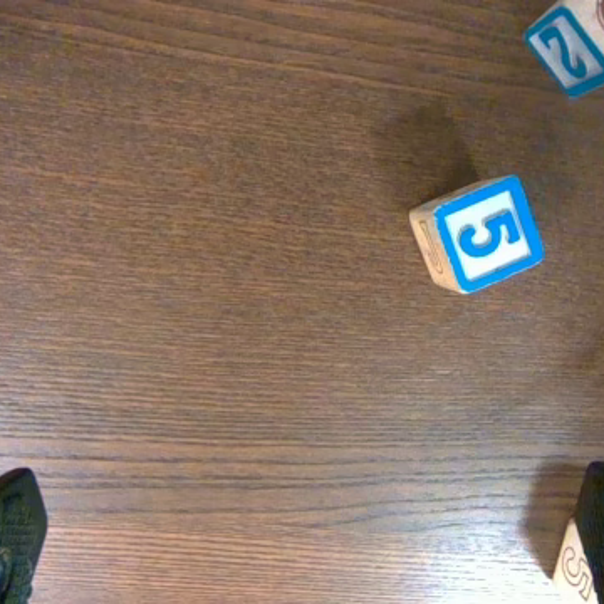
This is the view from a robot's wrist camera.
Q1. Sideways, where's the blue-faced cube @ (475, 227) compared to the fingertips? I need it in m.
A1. Right 0.052 m

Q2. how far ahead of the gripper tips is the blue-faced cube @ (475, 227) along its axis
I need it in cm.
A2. 9.6 cm

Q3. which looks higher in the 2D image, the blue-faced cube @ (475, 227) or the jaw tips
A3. The blue-faced cube @ (475, 227)

